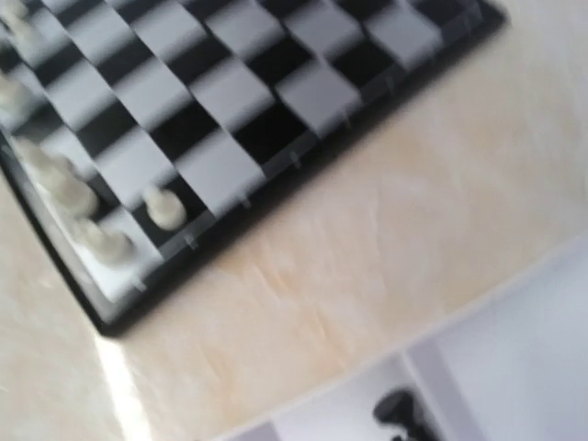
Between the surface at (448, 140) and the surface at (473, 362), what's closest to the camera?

surface at (473, 362)

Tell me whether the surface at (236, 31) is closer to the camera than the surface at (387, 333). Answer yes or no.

no

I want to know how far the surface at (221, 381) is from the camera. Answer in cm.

21.0

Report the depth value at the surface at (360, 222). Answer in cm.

22.9

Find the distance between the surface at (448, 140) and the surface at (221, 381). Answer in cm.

16.8

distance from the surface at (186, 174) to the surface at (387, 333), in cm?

12.2

